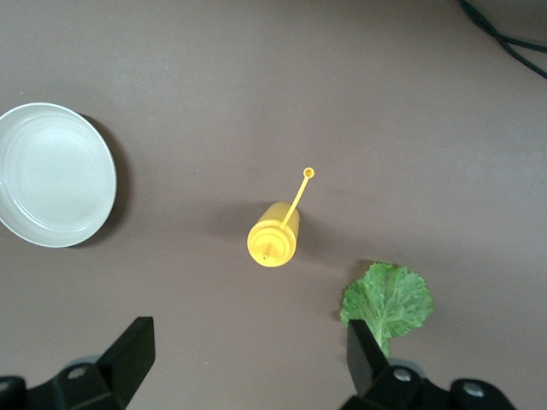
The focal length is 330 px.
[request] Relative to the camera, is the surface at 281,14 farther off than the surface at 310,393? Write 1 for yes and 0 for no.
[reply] 0
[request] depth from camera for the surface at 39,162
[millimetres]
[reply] 470 millimeters
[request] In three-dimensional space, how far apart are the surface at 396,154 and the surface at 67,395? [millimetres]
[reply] 419 millimeters
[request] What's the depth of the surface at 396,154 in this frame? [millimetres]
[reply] 430 millimeters
